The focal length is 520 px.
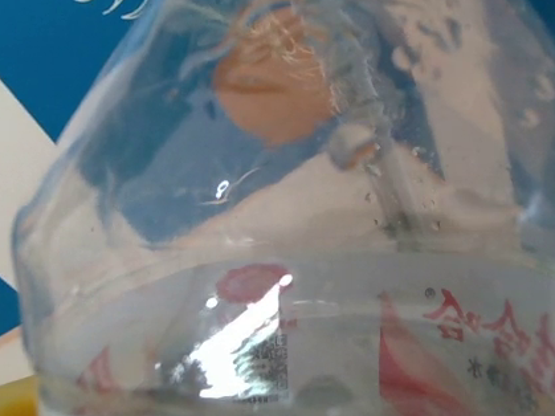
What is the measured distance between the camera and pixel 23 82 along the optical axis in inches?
17.58

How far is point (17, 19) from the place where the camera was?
1.379ft

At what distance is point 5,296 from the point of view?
550 mm

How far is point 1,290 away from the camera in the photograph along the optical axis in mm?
546

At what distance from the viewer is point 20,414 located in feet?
0.252

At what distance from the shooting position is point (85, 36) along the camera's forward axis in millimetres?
441

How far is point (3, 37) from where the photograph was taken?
16.70 inches
